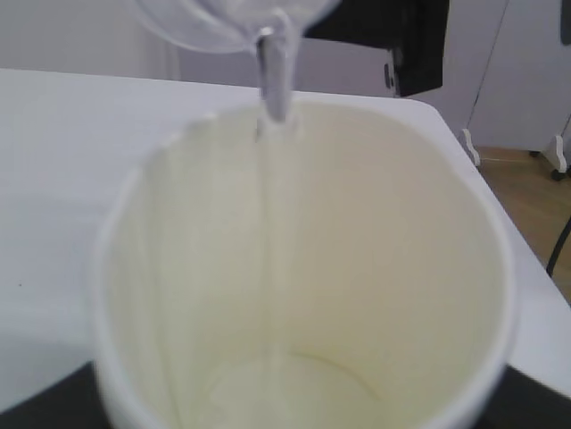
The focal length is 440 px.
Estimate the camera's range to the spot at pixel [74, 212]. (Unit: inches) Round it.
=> That's 11 in.
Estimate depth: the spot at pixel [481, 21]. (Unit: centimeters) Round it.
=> Estimated at 146 cm.
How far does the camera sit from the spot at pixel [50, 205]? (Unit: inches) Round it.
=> Its depth is about 11 in.
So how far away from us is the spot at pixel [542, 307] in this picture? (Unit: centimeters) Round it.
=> Roughly 24 cm.
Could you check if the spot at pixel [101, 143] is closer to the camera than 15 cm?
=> no
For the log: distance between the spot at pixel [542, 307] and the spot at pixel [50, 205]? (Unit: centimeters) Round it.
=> ~30 cm
